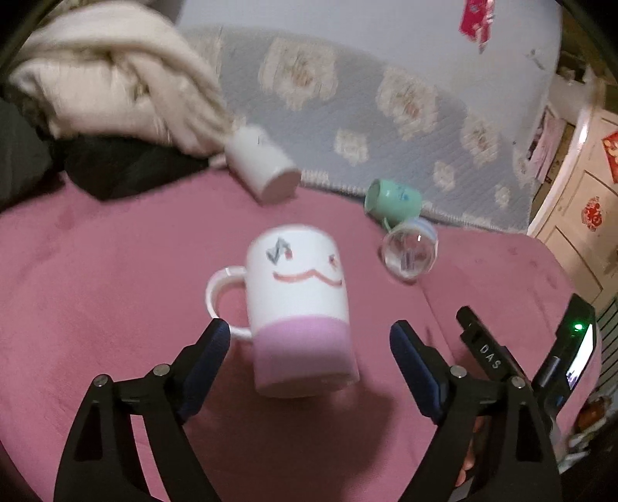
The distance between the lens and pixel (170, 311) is 16.3 centimeters.
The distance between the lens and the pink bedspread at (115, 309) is 14.2 centimeters.
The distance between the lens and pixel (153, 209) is 25.3 centimeters.
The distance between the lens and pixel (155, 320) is 15.2 centimeters.
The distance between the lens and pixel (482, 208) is 61.2 centimeters.
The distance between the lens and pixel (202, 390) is 7.4 centimeters.
